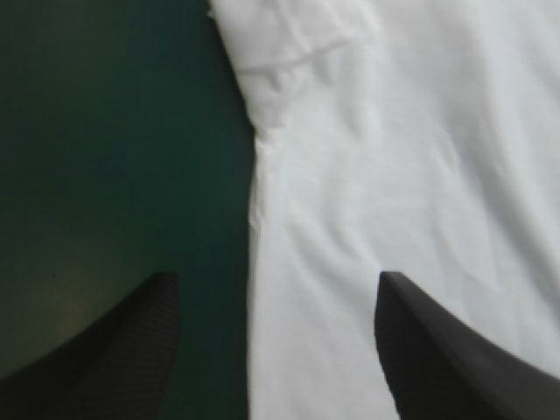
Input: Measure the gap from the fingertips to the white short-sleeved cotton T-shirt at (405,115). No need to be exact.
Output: around 14 cm
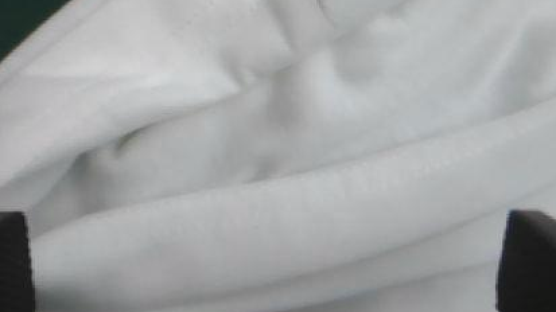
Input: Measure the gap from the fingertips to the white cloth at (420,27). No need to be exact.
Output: around 7 cm
